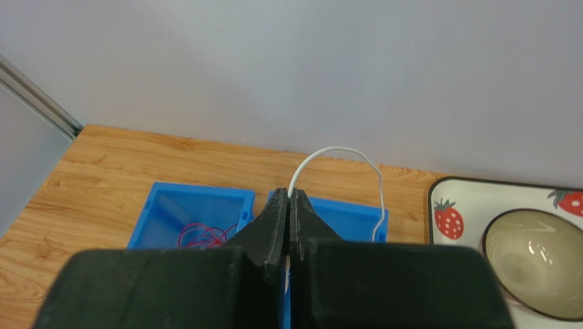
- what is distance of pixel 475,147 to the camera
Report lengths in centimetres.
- 42.4 cm.
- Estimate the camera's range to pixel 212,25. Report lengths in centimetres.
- 35.3 cm.
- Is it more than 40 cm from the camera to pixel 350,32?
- No.
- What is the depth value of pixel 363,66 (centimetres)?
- 35.1 cm.
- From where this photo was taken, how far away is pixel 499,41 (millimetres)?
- 286 mm.
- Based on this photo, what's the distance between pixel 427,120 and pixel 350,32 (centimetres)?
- 17.1 cm.
